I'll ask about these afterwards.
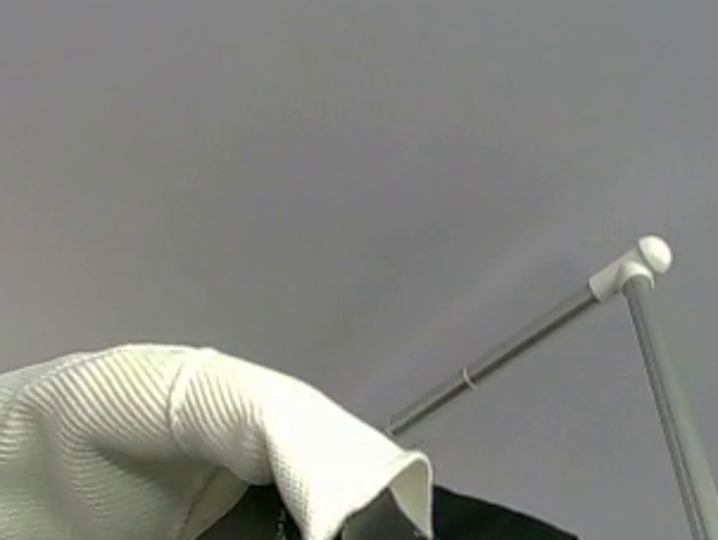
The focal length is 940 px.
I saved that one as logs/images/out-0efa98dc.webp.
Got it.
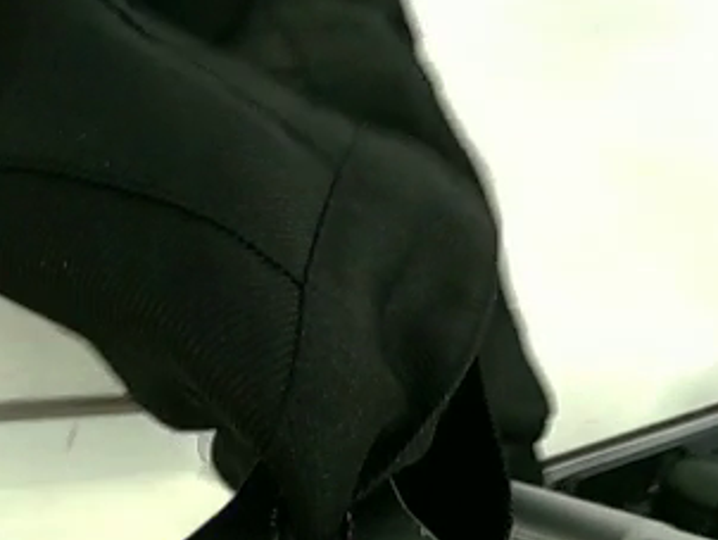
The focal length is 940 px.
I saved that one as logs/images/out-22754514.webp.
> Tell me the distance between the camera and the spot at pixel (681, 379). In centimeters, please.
65.6
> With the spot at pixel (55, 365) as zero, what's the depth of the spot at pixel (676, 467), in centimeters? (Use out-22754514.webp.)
22.8
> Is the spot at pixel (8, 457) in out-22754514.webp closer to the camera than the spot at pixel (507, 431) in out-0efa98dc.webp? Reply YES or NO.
YES
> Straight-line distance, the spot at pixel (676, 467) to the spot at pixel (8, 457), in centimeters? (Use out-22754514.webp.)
44.6
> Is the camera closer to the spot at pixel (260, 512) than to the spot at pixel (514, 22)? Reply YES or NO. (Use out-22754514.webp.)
YES
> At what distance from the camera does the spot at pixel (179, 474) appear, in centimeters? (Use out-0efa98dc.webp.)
14.0
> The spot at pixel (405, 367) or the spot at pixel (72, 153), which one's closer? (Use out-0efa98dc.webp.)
spot at pixel (72, 153)
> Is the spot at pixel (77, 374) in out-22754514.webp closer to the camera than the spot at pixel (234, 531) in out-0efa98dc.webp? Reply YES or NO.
NO
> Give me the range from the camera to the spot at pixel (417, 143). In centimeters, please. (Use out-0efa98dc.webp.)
70.6
